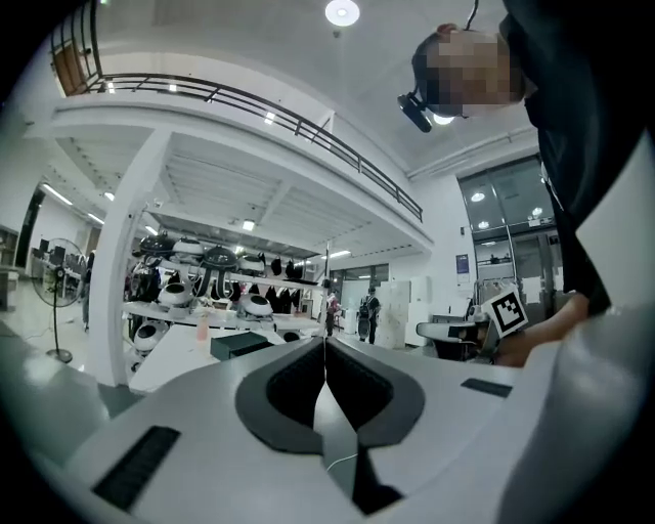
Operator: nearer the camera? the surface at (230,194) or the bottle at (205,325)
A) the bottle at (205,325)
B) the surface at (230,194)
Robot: A)
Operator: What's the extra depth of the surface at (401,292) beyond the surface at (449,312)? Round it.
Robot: 3 feet
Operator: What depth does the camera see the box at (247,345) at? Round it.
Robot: 2 feet
